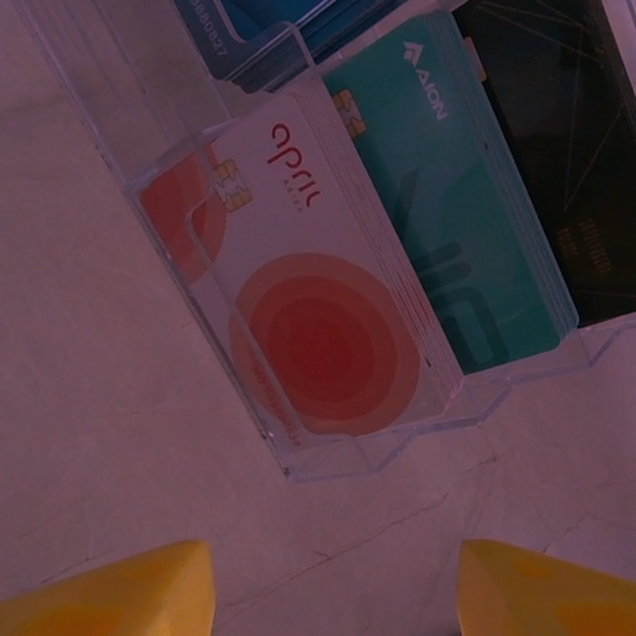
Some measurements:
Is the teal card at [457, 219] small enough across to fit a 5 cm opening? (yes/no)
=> yes
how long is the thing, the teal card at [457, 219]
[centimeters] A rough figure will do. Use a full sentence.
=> Measured end to end, the teal card at [457, 219] is approximately 8 cm.
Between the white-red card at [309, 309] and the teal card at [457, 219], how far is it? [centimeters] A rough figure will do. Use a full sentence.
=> The distance separating the teal card at [457, 219] and the white-red card at [309, 309] is roughly 4 cm.
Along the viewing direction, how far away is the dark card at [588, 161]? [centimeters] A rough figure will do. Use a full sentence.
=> The dark card at [588, 161] appears at a camera distance of 14 cm.
